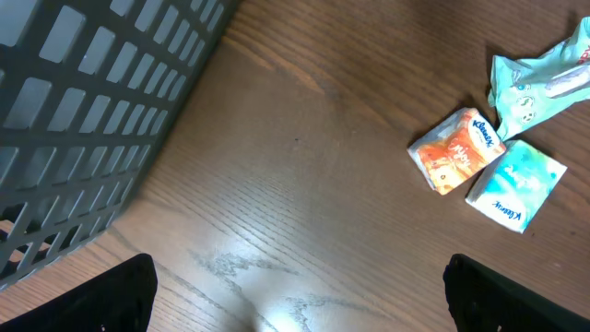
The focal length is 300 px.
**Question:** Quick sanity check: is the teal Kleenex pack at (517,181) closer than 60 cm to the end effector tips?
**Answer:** Yes.

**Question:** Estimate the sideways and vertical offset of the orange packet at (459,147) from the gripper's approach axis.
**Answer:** Right: 14.9 cm, down: 3.1 cm.

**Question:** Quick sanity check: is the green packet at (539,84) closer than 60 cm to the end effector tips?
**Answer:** Yes.

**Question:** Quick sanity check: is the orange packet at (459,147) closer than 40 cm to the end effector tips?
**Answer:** Yes.

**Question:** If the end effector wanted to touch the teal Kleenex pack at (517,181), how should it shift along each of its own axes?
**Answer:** Right: 20.3 cm, down: 5.9 cm, forward: 16.9 cm.

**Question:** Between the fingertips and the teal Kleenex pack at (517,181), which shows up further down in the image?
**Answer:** The fingertips.

